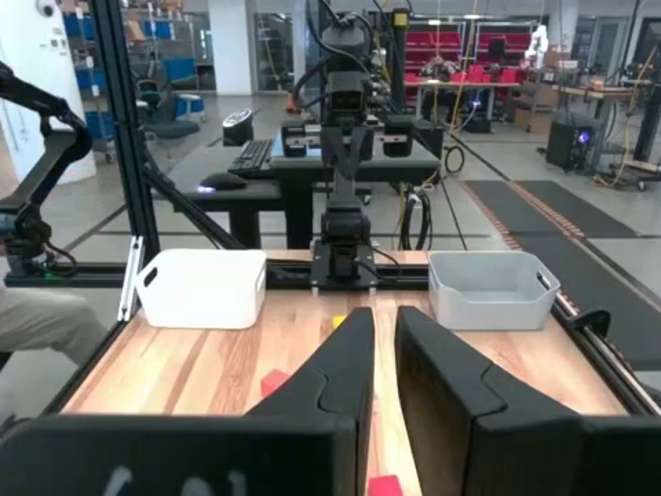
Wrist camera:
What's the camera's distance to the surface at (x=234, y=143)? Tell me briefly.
1.82m.

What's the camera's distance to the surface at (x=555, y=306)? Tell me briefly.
0.76m.

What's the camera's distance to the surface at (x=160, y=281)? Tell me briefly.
0.77m.

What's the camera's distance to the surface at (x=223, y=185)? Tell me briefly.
1.22m.

